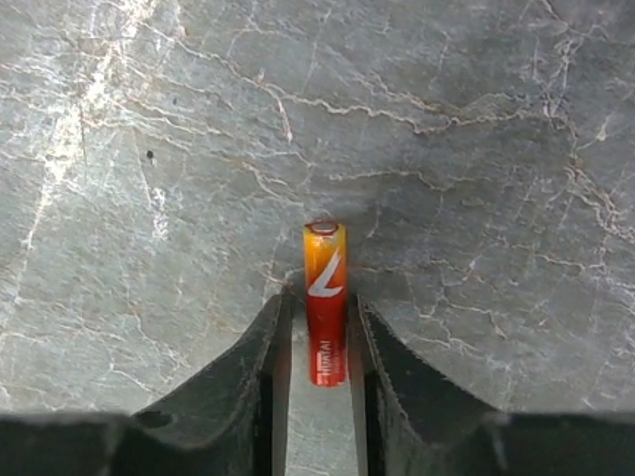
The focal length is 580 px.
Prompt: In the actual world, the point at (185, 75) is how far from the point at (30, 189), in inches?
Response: Close to 2 inches.

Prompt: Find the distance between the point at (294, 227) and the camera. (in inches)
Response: I'd estimate 6 inches.

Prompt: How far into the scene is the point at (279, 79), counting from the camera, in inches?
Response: The camera is 5 inches from the point at (279, 79).

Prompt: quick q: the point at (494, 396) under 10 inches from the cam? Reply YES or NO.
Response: YES

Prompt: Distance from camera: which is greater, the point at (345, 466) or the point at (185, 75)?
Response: The point at (345, 466) is further away.

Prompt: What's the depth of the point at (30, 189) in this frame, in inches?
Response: The depth is 6 inches.

